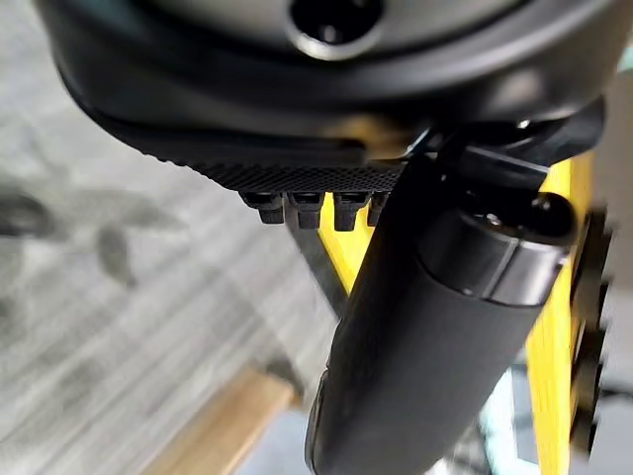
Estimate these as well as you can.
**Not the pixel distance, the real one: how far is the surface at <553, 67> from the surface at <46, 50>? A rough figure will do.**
73 cm

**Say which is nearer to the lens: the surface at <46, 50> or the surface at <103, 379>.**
the surface at <46, 50>

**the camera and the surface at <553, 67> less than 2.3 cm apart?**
nope

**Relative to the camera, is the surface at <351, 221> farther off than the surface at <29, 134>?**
nope

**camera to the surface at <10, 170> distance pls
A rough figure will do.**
47 cm

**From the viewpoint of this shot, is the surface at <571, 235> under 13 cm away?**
yep

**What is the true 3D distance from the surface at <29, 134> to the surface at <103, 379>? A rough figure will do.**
45 cm

